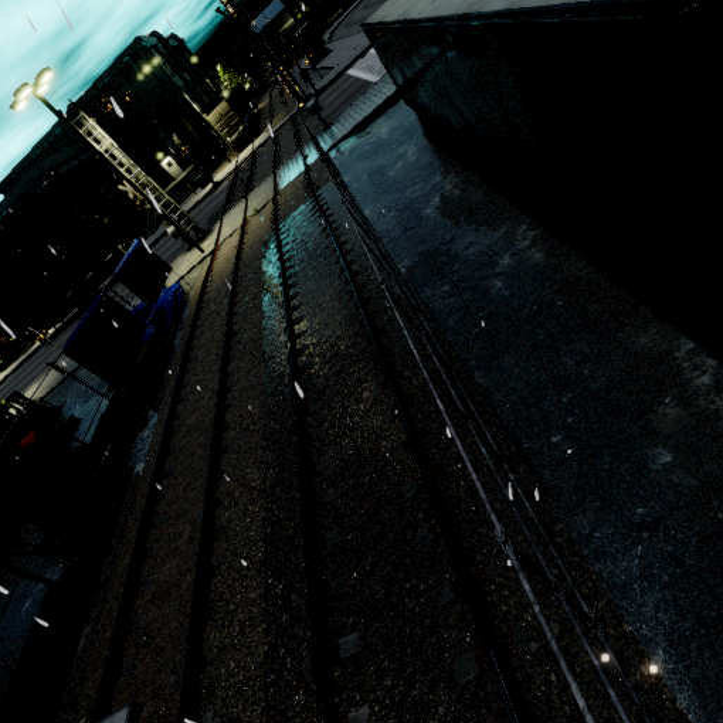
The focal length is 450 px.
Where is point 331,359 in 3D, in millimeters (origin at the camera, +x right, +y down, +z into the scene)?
(-678, -41, 10017)

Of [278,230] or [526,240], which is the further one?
[278,230]

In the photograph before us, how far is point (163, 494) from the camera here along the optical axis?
10.7 m

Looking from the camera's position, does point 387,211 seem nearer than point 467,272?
No

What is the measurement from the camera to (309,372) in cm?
1021

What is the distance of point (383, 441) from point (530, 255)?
4683 millimetres

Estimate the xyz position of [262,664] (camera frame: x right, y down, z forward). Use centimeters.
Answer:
(-136, 417, 616)

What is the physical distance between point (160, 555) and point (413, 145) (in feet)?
51.4

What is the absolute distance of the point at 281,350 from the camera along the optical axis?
11.8 meters

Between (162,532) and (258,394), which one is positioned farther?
(258,394)

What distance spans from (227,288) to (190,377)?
5225mm

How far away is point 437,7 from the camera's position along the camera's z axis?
8.28m

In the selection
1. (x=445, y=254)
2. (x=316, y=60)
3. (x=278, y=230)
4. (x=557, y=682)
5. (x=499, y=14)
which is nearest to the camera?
(x=557, y=682)

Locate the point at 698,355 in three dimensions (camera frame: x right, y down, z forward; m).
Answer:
(4.18, -0.08, 5.55)

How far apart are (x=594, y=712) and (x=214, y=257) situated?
2344 cm

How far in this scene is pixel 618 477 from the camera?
503 centimetres

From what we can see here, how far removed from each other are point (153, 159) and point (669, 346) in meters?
64.2

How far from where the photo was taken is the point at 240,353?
43.9 feet

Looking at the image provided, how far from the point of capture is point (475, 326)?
331 inches

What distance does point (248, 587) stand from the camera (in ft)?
23.6

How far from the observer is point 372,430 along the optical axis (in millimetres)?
7686

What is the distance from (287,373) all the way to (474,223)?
5.73 meters

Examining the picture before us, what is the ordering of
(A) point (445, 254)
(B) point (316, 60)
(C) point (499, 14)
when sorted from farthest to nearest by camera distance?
(B) point (316, 60) → (A) point (445, 254) → (C) point (499, 14)
